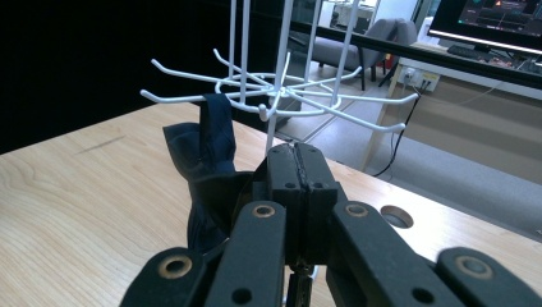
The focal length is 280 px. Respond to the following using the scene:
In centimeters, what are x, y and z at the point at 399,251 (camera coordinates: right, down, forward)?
(2.6, 2.0, 5.7)

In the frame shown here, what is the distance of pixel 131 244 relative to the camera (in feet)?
1.048

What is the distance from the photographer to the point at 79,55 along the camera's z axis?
105.1 centimetres

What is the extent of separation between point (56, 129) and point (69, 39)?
1.146 ft

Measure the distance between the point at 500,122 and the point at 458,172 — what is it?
0.776m

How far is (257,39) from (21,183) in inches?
46.00

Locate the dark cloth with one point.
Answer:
[209,173]

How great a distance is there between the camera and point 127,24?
1166 mm

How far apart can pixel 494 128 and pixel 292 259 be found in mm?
1553

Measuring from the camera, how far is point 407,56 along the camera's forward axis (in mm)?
970

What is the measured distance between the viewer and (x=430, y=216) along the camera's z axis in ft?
1.435

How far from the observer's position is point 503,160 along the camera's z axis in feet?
4.253

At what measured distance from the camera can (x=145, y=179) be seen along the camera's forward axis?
1.367 feet

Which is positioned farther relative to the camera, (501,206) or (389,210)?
(501,206)

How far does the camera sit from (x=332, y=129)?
7.203ft

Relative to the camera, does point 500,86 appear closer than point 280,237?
No

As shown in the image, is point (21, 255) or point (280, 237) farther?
point (21, 255)

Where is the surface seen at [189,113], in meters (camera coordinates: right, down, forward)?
(-0.182, -0.090, 0.628)
